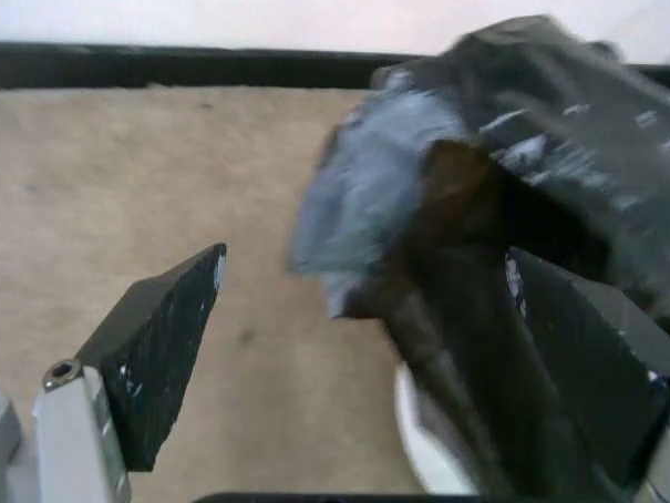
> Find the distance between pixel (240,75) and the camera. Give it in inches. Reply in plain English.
Pixel (240,75) is at a depth of 21.6 inches.
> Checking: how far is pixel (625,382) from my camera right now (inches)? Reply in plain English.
Measured from the camera, pixel (625,382) is 3.1 inches away.
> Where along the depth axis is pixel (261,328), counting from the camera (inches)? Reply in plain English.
From where the picture was taken, pixel (261,328) is about 17.5 inches away.
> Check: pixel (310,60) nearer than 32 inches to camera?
yes
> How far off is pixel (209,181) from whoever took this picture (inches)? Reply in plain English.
Pixel (209,181) lies at roughly 19.7 inches from the camera.
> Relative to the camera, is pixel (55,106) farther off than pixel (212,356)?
yes
